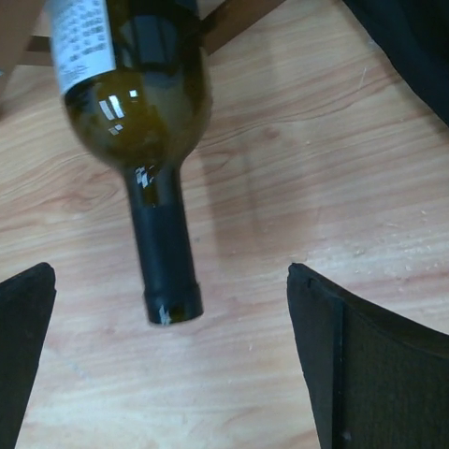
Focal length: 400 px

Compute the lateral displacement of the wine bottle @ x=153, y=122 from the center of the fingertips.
0.3 inches to the left
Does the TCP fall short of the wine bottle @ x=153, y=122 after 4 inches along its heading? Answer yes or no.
no
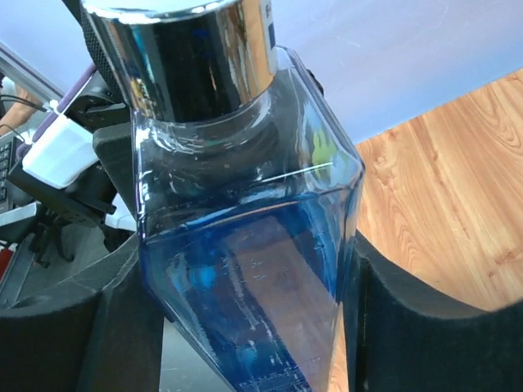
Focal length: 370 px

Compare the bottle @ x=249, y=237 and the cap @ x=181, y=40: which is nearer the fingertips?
the bottle
